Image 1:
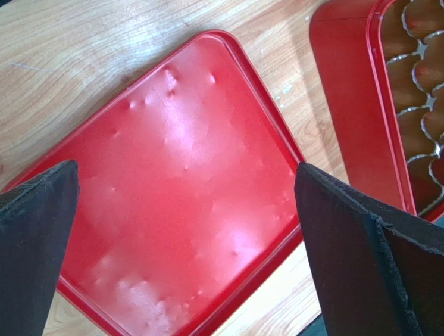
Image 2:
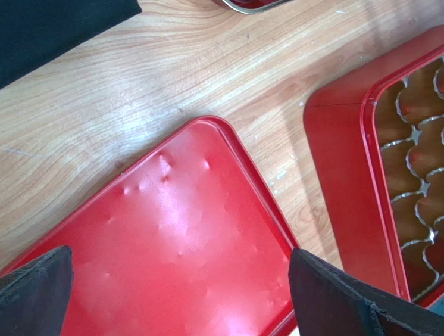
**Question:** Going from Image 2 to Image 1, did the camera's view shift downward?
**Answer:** yes

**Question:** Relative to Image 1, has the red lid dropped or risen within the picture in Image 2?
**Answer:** dropped

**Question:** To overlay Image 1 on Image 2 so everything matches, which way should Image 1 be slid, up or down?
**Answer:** down

